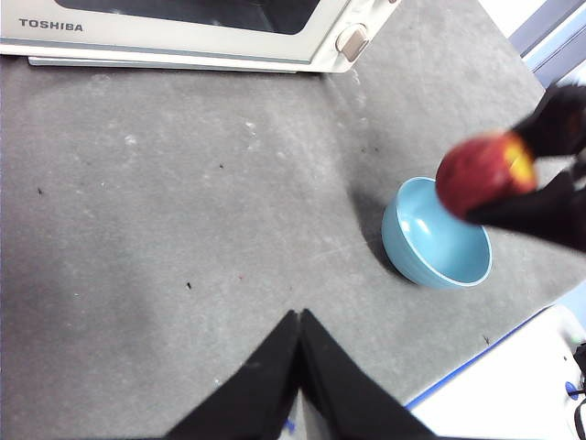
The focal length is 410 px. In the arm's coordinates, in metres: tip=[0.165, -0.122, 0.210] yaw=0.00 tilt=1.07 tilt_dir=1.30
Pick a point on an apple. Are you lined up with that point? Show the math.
Apple: pixel (487, 169)
Where the gripper would land if lowered straight down: (167, 436)
Error right in the image: about 0.159 m
Error up in the image: about 0.154 m
Image right, in the arm's axes = (cos(yaw), sin(yaw)) = (cos(0.00), sin(0.00)) = (1.000, 0.000)
Image up, in the arm's axes = (-sin(yaw), cos(yaw)) = (0.000, 1.000)
Move = error right * image right + error up * image up = 0.159 * (1.000, 0.000) + 0.154 * (0.000, 1.000) = (0.159, 0.154) m
New position = tip + move = (0.165, -0.122) + (0.159, 0.154) = (0.324, 0.032) m
Length of the move = sqrt(0.159^2 + 0.154^2) = 0.221 m
Lined up (within 0.02 m)? 0.221 >= 0.02, so no
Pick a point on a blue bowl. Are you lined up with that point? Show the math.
Blue bowl: pixel (440, 251)
Where the gripper would land if lowered straight down: (167, 436)
Error right in the image: about 0.259 m
Error up in the image: about 0.200 m
Image right, in the arm's axes = (cos(yaw), sin(yaw)) = (cos(0.00), sin(0.00)) = (1.000, 0.000)
Image up, in the arm's axes = (-sin(yaw), cos(yaw)) = (0.000, 1.000)
Move = error right * image right + error up * image up = 0.259 * (1.000, 0.000) + 0.200 * (0.000, 1.000) = (0.259, 0.200) m
New position = tip + move = (0.165, -0.122) + (0.259, 0.200) = (0.424, 0.078) m
Length of the move = sqrt(0.259^2 + 0.200^2) = 0.327 m
Lined up (within 0.02 m)? 0.327 >= 0.02, so no
